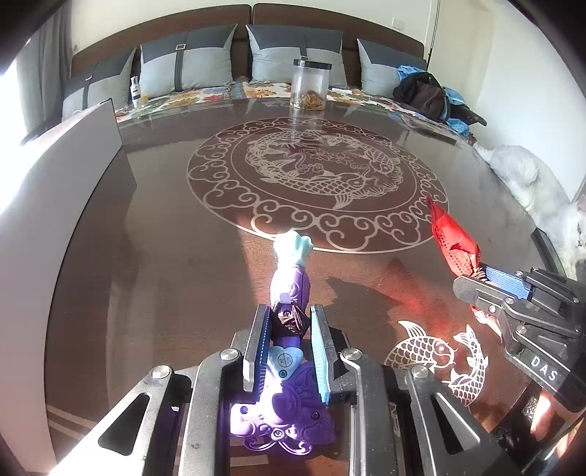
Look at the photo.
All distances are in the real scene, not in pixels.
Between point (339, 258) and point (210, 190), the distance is 145 millimetres.
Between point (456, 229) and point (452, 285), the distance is 66 millimetres.
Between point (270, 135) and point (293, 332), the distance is 305 millimetres.
